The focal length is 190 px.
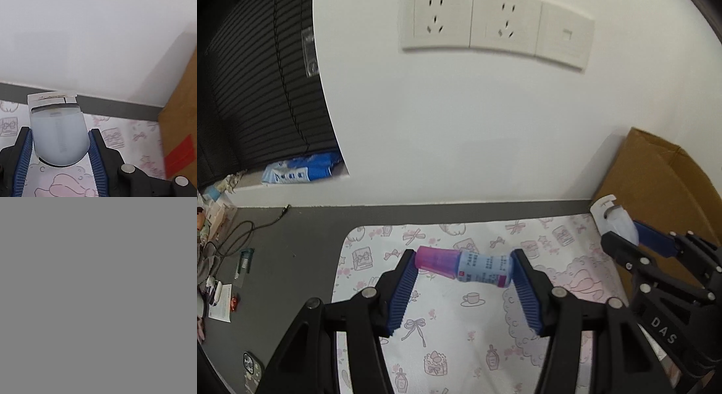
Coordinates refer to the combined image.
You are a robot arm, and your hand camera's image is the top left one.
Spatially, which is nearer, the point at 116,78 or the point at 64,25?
the point at 64,25

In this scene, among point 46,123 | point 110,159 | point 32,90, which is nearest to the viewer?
point 110,159

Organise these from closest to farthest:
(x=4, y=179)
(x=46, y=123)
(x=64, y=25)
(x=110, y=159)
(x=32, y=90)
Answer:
(x=4, y=179) → (x=110, y=159) → (x=46, y=123) → (x=64, y=25) → (x=32, y=90)

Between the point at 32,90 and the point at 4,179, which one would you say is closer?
the point at 4,179

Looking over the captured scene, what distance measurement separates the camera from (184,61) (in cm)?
31.8

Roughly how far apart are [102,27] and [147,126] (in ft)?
0.703

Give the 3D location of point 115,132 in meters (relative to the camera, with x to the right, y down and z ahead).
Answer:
(0.033, 0.065, 0.348)

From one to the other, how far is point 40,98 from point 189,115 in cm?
22.9

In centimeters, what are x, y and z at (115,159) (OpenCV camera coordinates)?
(0.9, 3.1, 9.0)

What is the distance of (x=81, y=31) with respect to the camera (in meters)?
0.287

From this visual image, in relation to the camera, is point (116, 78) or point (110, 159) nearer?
point (110, 159)

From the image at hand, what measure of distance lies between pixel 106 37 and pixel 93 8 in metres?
0.054

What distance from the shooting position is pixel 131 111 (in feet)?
1.278

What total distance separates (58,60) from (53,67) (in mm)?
21

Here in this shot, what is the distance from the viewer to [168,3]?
0.241 meters

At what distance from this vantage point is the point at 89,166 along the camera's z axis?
0.971 ft

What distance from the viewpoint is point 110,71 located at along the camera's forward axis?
34.7 centimetres

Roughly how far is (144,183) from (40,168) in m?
0.246

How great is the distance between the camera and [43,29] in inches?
11.16

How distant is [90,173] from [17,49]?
25.9cm

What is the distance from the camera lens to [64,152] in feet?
0.385

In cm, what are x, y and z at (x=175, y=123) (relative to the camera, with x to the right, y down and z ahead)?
(13.7, 4.4, 30.7)

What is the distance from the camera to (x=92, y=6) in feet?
0.829
